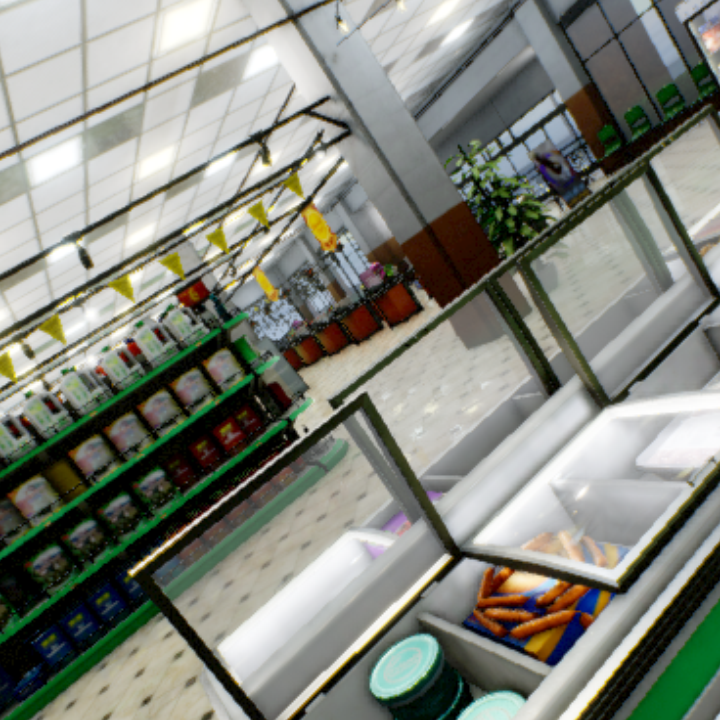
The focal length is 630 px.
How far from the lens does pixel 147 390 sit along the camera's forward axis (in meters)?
6.66

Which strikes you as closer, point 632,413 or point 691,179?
point 632,413

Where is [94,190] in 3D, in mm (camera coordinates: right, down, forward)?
(-4203, -2619, 10068)

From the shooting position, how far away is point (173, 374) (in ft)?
22.3

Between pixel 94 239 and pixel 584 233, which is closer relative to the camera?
pixel 584 233

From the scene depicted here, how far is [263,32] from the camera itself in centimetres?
684

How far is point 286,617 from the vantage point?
6.44ft

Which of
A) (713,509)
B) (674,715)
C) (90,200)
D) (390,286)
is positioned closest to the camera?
(674,715)

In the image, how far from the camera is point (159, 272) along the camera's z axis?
1861cm

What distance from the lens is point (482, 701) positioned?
1.17 meters

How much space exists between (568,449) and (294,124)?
1353 centimetres

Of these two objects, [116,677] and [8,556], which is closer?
[116,677]

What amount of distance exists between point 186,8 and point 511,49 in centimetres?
1287

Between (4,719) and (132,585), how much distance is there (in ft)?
4.86

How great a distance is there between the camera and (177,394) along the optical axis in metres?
6.26

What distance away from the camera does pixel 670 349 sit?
189 centimetres

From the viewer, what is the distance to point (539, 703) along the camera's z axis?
3.10 feet

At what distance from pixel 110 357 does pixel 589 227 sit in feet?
27.1

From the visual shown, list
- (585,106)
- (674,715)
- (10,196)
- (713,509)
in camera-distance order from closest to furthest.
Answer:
(674,715) → (713,509) → (10,196) → (585,106)

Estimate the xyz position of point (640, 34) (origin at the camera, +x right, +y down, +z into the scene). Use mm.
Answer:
(7574, -8699, 18050)

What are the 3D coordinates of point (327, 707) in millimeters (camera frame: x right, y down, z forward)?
(-72, 763, 1304)

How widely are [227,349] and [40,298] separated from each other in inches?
338

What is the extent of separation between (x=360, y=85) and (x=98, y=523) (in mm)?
5448
